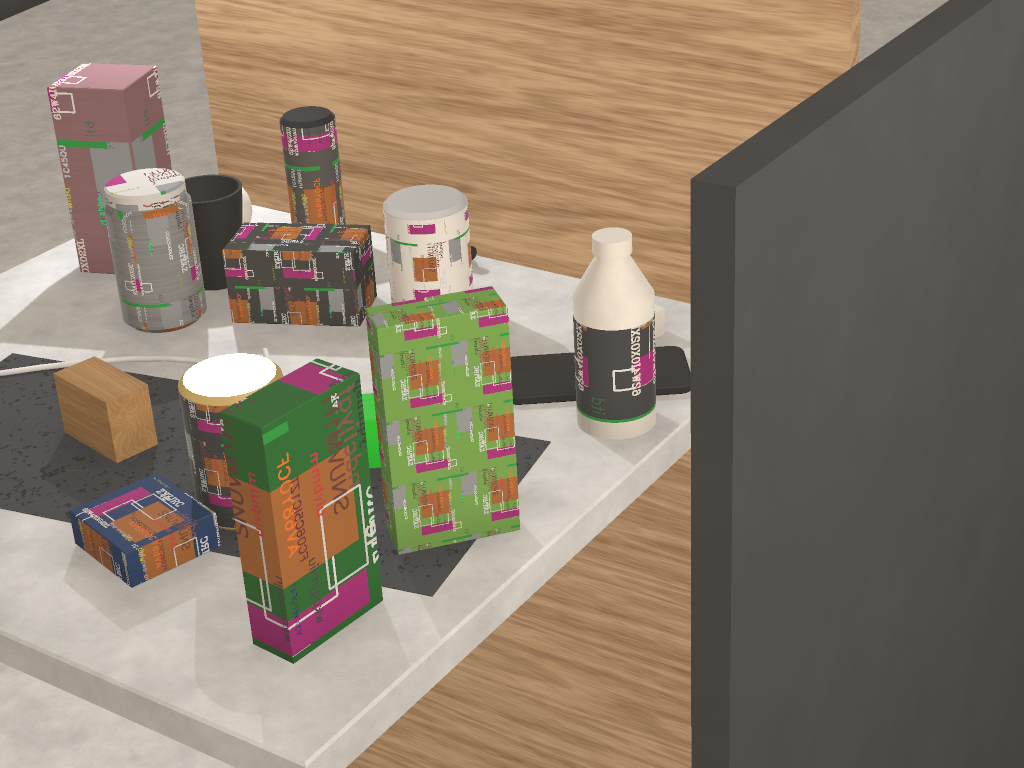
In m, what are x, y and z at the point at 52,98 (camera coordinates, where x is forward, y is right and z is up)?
(1.589, -0.423, 0.263)

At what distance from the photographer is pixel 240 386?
120.7 centimetres

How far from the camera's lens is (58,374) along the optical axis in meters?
1.362

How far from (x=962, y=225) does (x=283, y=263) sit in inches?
29.34

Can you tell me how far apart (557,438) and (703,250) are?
2.162 feet

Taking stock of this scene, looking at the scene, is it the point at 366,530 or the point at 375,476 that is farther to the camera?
the point at 375,476

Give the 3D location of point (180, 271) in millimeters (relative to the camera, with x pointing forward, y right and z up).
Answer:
(1521, -292, 99)

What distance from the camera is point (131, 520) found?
3.976ft

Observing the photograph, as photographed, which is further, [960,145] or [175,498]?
[175,498]

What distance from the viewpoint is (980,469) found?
1052 millimetres

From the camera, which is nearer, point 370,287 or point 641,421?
point 641,421

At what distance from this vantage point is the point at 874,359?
2.783ft

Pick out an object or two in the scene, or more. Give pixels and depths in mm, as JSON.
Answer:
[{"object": "can", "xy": [427, 242], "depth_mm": 1481}]

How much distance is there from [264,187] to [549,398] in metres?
0.630

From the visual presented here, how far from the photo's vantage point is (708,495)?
2.441 feet

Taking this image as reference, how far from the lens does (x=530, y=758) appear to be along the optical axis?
205.1cm

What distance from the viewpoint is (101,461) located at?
1.346 meters

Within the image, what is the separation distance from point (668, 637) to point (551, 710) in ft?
0.733
